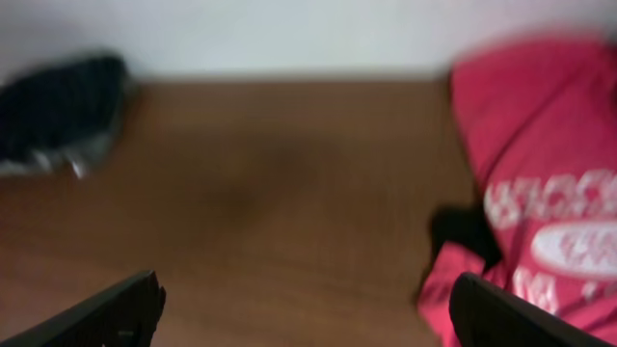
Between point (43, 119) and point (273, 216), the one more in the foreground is point (273, 216).
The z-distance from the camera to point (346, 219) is 450 mm.
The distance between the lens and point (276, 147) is 547 mm.
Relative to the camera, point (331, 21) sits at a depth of 522 mm.
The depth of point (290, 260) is 432 mm.
